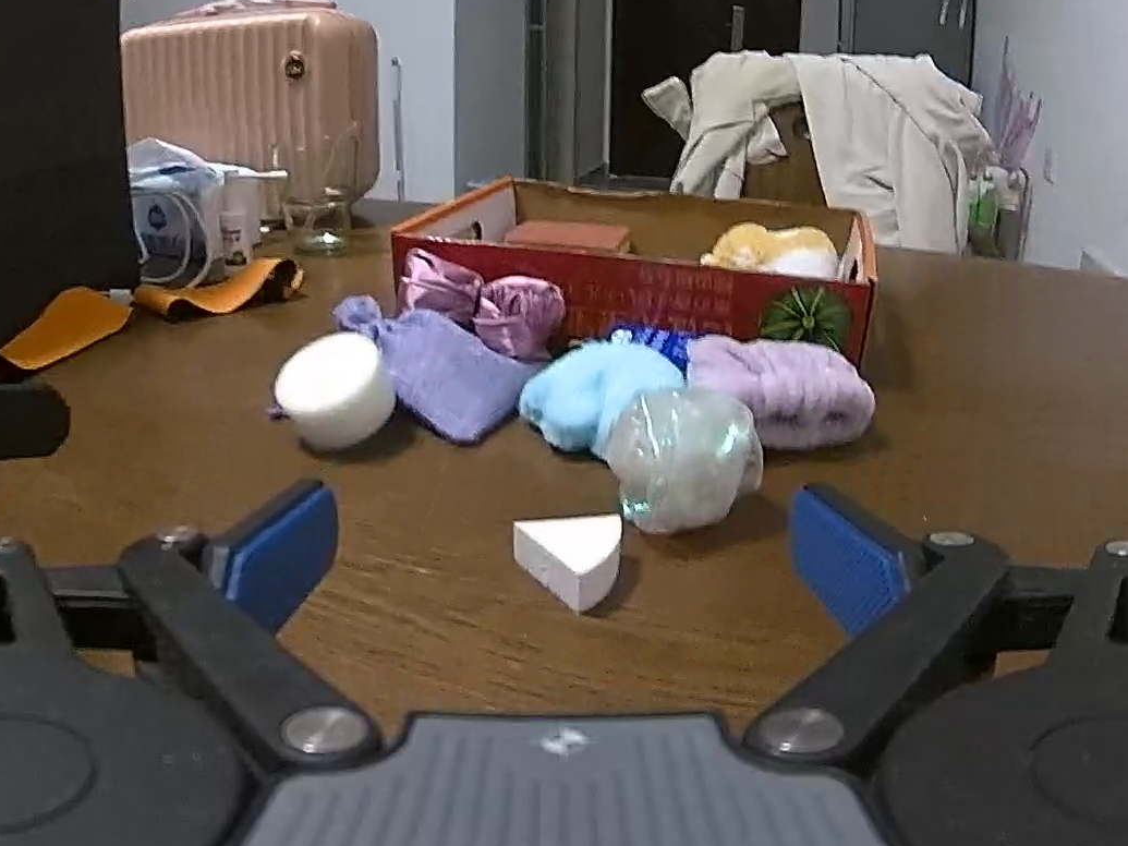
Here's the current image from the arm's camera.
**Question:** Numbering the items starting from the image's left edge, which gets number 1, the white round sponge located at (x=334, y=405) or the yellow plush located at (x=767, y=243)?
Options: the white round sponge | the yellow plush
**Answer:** the white round sponge

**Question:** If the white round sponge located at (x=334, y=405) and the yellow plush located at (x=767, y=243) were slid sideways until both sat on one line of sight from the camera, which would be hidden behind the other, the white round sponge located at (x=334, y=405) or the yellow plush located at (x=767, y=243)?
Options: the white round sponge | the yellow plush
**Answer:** the yellow plush

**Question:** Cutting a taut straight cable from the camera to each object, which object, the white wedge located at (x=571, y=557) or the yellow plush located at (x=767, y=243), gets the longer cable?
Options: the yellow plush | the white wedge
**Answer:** the yellow plush

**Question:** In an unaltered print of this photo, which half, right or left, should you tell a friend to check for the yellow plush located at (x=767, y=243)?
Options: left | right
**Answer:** right

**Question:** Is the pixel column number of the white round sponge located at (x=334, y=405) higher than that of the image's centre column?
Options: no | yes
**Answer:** no

